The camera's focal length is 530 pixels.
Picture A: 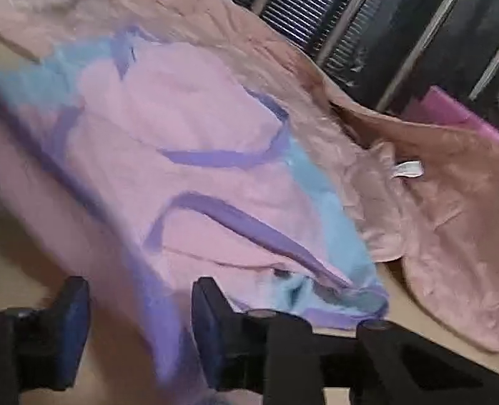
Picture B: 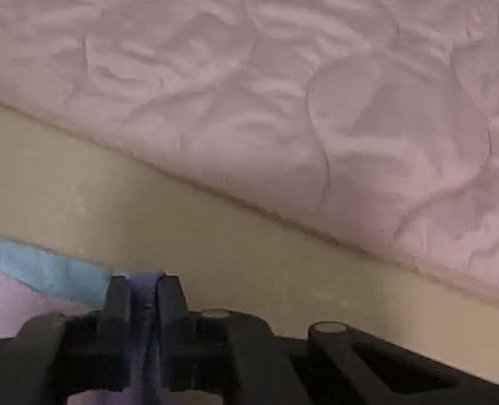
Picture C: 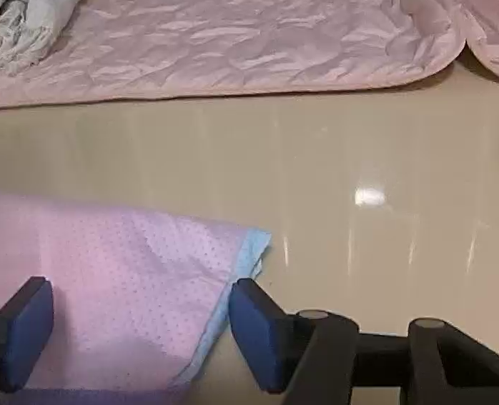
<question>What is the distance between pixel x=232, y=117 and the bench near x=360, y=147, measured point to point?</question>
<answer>About 3.4 in</answer>
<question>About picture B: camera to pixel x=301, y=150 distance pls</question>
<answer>About 8.5 in</answer>
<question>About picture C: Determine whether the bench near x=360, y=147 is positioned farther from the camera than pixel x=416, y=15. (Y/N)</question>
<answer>N</answer>
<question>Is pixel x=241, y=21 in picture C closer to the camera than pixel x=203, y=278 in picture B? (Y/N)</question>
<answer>N</answer>
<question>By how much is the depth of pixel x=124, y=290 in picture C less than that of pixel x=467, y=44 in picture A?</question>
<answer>26.7 in</answer>
